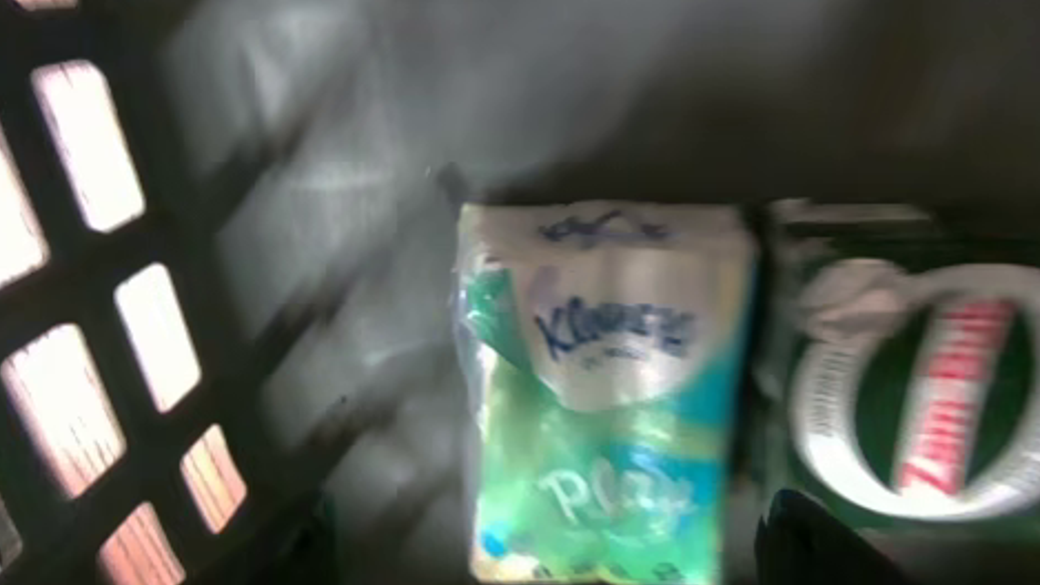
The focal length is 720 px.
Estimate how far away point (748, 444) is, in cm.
14.7
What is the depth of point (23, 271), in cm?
10.3
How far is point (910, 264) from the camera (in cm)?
12.3
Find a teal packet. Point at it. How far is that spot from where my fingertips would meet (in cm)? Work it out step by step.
Where the fingertips would meet: pixel (536, 533), depth ≈ 9.5 cm
Teal packet: pixel (606, 284), depth ≈ 12.1 cm
Forward = object depth - fingertip depth = 12.1 - 9.5 = 2.6 cm
Right of the fingertips ≈ 1.2 cm
Down from the fingertips ≈ -3.3 cm
Total distance = √(forward² + right² + down²) = √(2.6² + 1.2² + (-3.3)²) = 4.4 cm
